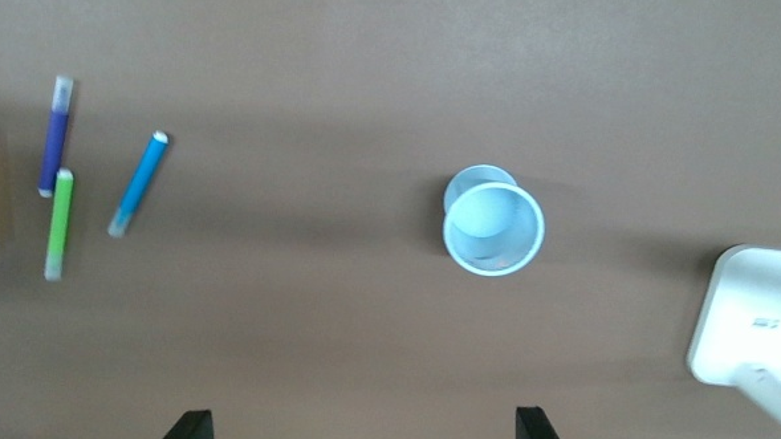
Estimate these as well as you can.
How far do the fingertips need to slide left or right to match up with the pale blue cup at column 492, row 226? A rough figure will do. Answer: The sideways correction needed to align the end effector with the pale blue cup at column 492, row 226 is 12 centimeters to the right.
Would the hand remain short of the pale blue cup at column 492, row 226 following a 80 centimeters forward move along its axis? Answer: no
